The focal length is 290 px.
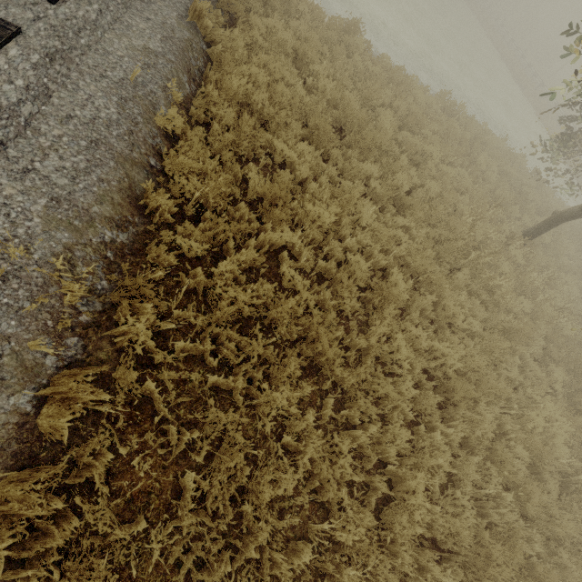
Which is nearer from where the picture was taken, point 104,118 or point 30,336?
point 30,336

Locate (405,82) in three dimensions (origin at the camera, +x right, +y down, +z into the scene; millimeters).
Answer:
(4069, -7441, 10375)

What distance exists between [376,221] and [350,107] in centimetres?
341

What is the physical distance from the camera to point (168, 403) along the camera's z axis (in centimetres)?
331

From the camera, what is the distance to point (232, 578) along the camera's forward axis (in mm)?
2779

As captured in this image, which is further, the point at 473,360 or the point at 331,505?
the point at 473,360

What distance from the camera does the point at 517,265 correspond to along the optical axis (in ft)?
31.2

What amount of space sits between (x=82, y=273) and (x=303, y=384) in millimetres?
2788

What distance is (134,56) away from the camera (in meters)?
4.53

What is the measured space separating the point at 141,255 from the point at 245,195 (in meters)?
2.21

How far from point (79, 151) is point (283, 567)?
5.07m

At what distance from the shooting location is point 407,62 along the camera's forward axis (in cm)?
1401

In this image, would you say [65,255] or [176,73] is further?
[176,73]

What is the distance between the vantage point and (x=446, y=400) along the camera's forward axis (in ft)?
17.7

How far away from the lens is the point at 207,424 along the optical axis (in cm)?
338

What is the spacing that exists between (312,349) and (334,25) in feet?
35.3

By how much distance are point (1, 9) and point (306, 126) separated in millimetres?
5333

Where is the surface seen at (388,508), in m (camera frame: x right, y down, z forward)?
(1.30, 2.89, 3.86)

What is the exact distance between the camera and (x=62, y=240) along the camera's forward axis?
299 cm

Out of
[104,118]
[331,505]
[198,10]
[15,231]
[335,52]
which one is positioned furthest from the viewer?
[335,52]

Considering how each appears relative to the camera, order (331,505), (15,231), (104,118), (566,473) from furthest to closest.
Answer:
(566,473) > (104,118) > (331,505) > (15,231)

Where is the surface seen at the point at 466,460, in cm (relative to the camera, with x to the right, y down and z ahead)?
(281, 271, 465)

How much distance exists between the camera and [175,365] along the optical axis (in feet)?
10.4
